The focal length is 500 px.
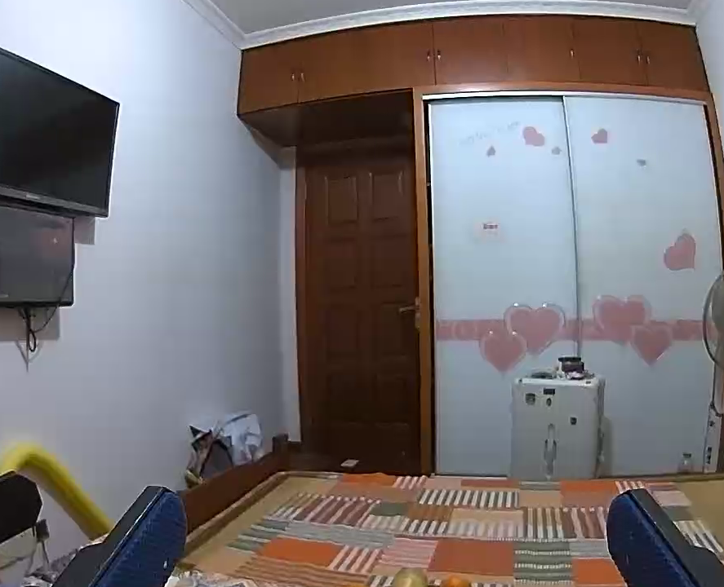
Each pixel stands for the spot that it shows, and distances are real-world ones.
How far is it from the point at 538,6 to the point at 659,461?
94.40 inches

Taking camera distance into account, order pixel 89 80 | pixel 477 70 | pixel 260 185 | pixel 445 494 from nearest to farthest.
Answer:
pixel 445 494, pixel 89 80, pixel 477 70, pixel 260 185

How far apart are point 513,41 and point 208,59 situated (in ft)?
5.140

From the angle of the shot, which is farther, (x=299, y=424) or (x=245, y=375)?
(x=299, y=424)

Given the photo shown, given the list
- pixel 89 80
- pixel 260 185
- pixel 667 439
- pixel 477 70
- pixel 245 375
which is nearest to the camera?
pixel 89 80

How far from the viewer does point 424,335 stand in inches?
92.68

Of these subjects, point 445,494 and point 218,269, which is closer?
point 445,494

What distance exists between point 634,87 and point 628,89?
0.035 m

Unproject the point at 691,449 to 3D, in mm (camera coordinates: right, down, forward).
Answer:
(1577, 708, 1957)

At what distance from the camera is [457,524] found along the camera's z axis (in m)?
1.148

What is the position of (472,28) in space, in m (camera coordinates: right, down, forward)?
(0.551, -1.422, 2.369)

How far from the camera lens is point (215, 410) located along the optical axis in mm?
2391

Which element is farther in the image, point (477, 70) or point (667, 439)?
point (477, 70)

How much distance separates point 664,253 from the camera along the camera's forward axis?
6.832 ft

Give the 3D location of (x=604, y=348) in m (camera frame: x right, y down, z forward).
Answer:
(1.121, 0.235, 2.144)

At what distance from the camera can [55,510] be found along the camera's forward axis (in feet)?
4.327

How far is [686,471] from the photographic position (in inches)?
76.68

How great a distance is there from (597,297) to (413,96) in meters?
1.343

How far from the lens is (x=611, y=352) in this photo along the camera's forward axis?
2.132 meters

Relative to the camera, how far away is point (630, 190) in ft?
7.044

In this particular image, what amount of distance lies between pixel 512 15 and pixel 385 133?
1.091 meters

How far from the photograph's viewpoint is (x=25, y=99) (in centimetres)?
120.3

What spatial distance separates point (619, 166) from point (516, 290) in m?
0.814
